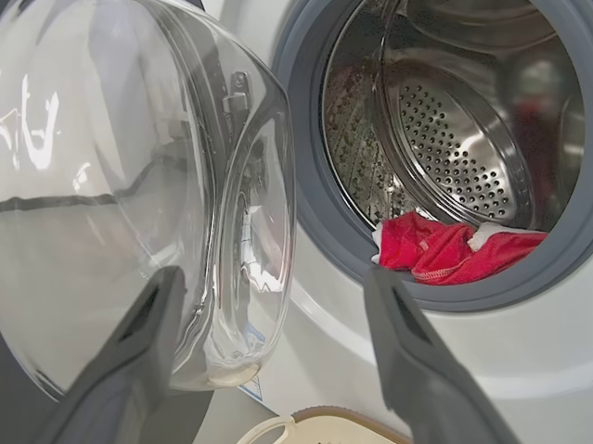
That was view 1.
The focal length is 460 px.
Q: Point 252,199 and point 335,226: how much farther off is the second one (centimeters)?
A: approx. 18.7 cm
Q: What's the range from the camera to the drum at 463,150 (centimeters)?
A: approx. 76.0 cm
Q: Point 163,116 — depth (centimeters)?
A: approx. 27.1 cm
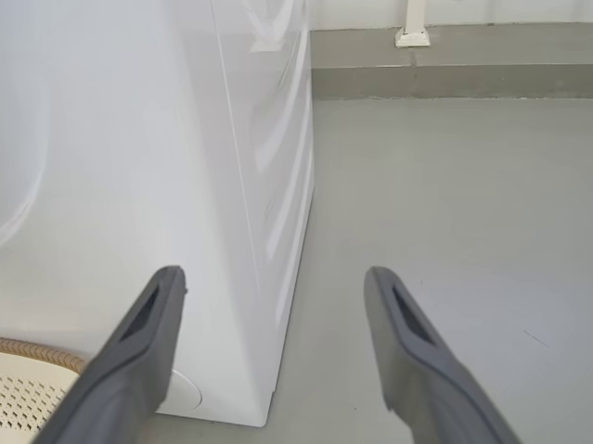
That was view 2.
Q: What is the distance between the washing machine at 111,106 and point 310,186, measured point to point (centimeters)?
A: approx. 51.8 cm
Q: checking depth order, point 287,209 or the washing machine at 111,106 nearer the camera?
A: the washing machine at 111,106
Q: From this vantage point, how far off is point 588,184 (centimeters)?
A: approx. 74.9 cm
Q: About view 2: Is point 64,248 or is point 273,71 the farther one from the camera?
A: point 273,71
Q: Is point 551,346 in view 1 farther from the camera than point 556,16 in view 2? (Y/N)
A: N
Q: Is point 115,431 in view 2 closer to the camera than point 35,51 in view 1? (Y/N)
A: Y
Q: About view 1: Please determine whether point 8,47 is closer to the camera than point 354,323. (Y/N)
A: Y
